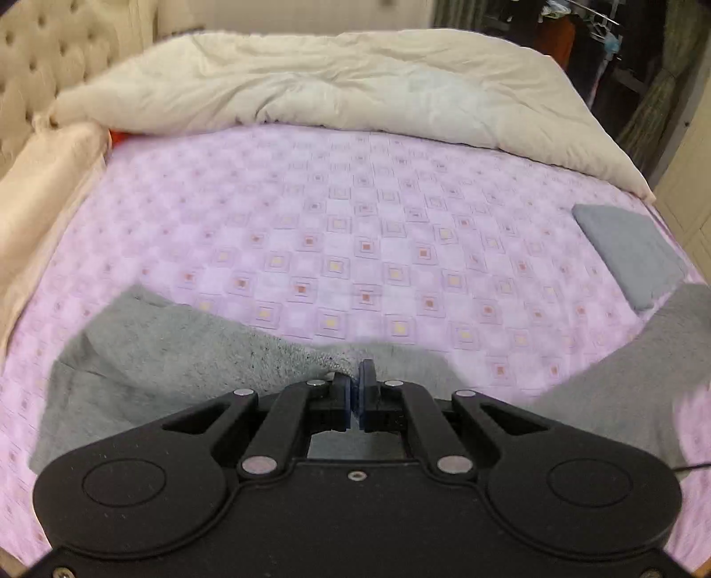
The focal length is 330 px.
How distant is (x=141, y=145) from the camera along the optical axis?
633mm

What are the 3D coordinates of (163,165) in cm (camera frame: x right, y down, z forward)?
(-44.3, -29.9, 59.5)

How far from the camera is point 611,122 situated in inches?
61.00

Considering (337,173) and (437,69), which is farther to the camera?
(437,69)

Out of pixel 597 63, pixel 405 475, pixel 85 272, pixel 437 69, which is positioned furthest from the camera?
pixel 597 63

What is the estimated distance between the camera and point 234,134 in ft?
2.170

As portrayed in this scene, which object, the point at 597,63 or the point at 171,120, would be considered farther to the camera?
the point at 597,63

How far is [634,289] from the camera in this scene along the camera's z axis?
47.6cm

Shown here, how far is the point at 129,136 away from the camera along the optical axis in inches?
25.62

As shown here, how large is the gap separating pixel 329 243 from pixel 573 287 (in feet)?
1.374

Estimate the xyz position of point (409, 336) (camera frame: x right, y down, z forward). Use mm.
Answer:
(60, 47, 417)

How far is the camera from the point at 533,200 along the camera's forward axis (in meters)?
0.610

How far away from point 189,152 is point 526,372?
2.555 ft

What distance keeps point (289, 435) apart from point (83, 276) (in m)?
0.608

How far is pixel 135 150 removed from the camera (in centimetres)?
62.2

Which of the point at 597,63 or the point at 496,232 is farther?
the point at 597,63

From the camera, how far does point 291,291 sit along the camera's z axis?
1.470 feet

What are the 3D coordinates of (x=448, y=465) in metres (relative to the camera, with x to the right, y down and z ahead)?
(0.018, 0.036, 0.063)

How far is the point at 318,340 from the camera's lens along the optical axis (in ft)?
1.334

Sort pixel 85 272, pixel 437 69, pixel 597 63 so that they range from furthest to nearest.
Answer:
pixel 597 63 > pixel 437 69 > pixel 85 272

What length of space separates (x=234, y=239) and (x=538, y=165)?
0.722 m

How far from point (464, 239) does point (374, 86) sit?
0.505m

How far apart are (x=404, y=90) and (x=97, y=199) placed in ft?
2.573
